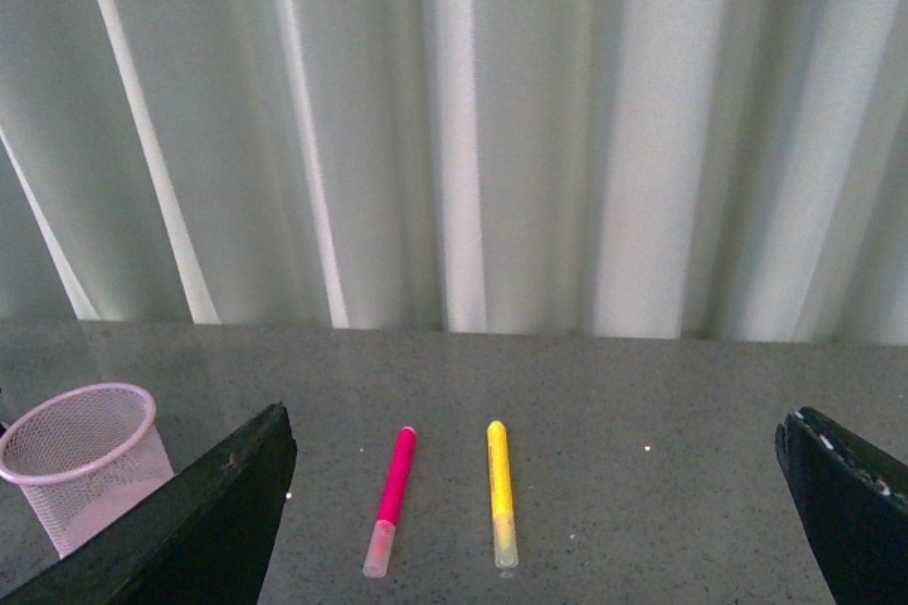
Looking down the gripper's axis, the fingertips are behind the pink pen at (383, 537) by 7.7 inches.
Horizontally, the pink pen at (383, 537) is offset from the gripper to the left.
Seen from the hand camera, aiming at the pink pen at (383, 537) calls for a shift down.
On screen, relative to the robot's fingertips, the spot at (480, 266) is higher.
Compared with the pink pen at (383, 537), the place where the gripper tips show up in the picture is higher.
